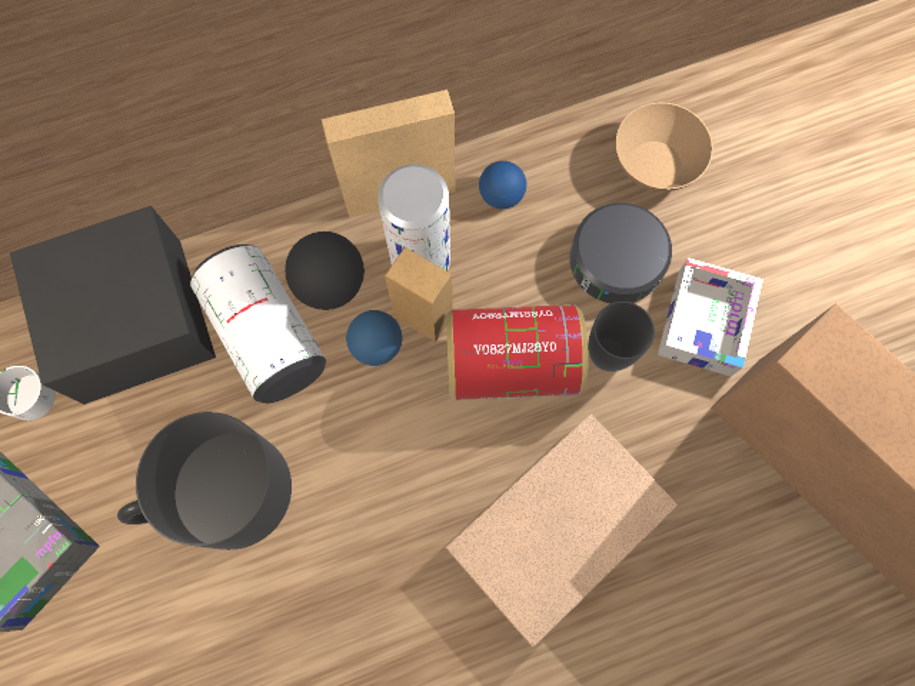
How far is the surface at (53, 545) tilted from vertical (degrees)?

90

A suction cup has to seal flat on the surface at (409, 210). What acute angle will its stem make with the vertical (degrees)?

0

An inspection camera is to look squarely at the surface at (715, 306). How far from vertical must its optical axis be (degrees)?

0

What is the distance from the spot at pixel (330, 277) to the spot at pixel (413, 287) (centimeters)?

8.7

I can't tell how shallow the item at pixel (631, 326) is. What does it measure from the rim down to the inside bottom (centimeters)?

7.1

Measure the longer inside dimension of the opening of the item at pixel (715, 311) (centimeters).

6.8

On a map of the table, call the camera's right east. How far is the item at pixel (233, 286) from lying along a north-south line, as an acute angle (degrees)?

31

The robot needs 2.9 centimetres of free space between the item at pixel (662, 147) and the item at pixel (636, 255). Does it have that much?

No.

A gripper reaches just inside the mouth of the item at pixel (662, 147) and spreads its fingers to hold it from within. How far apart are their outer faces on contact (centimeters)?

8.3

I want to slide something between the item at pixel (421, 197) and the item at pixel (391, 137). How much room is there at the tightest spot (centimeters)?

3.1

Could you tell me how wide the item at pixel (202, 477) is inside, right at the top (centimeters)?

9.5

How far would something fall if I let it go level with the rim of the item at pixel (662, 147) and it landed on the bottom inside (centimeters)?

3.6

